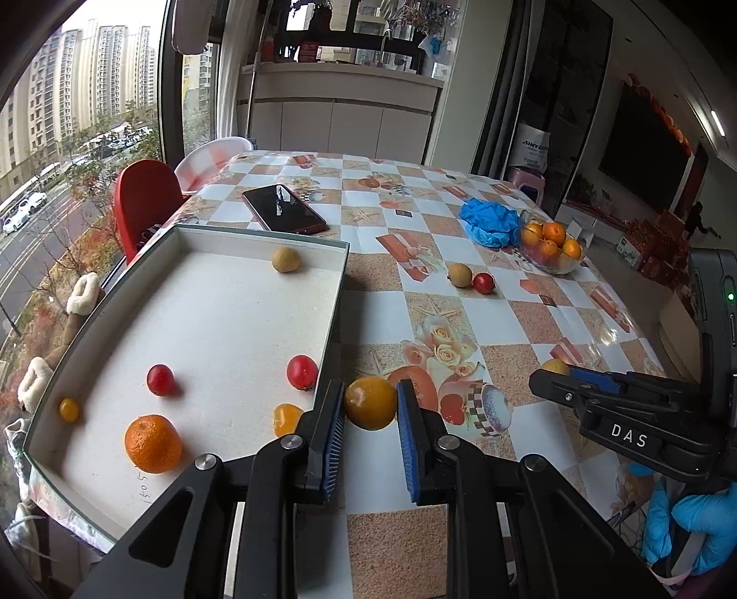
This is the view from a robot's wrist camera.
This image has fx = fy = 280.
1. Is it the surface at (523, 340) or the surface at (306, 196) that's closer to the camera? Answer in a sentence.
The nearer one is the surface at (523, 340).
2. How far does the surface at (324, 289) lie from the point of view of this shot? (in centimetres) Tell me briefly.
Approximately 26.8 cm.
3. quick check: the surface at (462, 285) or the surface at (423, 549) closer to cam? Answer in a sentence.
The surface at (423, 549) is closest.
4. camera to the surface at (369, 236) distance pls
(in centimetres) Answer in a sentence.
It's roughly 35.3 cm from the lens.
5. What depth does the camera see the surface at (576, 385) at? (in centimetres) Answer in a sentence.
It's 13.4 cm away.
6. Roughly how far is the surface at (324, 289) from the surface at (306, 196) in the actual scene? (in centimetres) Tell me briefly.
Around 23.5 cm, point to point.
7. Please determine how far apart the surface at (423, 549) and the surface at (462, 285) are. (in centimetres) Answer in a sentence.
My estimate is 25.5 cm.
